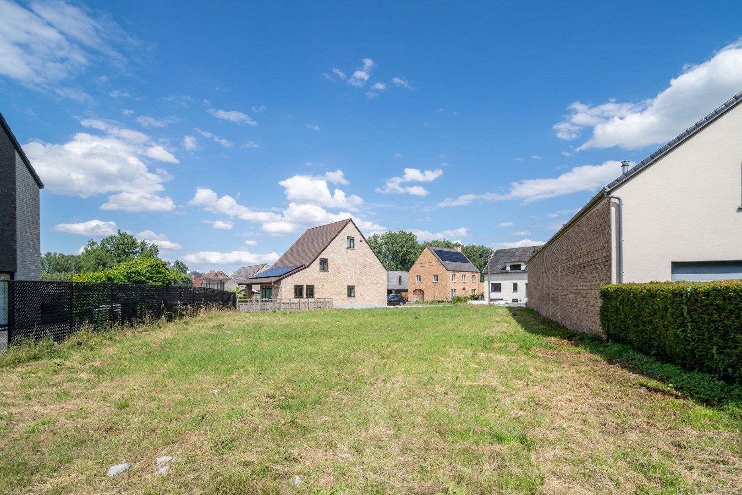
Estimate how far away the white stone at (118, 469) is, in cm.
344.7
